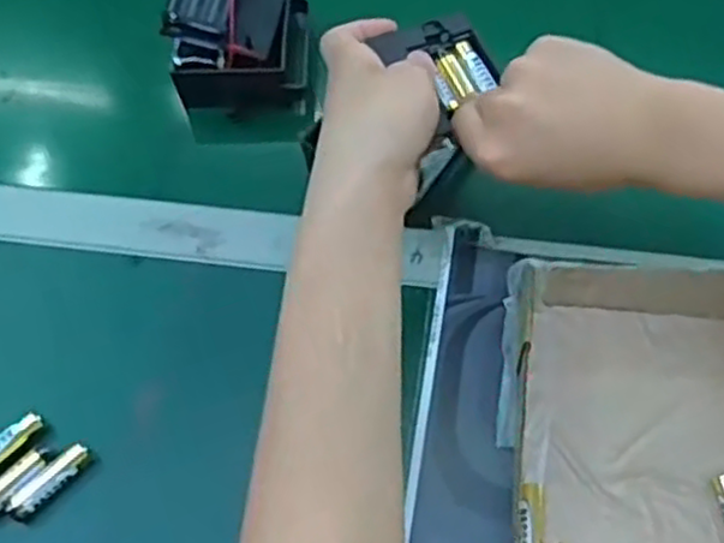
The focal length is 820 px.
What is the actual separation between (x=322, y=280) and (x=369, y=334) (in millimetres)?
36

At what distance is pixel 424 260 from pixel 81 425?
22.9 cm

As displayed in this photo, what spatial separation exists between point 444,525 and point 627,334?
0.511 ft

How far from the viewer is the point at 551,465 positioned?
18.30 inches

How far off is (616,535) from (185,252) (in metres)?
0.315

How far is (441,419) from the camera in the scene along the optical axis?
49.1 centimetres

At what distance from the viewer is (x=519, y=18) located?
94.4cm

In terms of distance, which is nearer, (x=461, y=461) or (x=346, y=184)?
(x=346, y=184)

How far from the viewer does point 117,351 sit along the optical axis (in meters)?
0.530

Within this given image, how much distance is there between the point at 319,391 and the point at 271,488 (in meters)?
0.047

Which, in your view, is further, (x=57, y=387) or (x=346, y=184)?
(x=57, y=387)

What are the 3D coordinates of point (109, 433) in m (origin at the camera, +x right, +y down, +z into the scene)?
(-0.146, 0.094, 0.509)

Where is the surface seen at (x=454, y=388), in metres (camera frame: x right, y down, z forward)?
(0.057, 0.071, 0.499)

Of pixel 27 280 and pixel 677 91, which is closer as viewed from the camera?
pixel 677 91

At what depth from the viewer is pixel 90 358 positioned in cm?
53.0

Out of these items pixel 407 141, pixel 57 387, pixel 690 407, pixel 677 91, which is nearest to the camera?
pixel 677 91

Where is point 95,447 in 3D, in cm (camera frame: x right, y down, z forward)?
(-15.3, 10.2, 50.5)

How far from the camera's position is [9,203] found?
0.593m

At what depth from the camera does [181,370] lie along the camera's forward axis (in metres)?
0.523

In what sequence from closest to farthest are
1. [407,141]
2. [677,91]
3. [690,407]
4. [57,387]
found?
[677,91] → [407,141] → [690,407] → [57,387]

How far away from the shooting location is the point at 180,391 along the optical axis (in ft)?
1.701

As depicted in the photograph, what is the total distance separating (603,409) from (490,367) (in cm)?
7.1

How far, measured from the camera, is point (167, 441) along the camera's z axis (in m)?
0.510
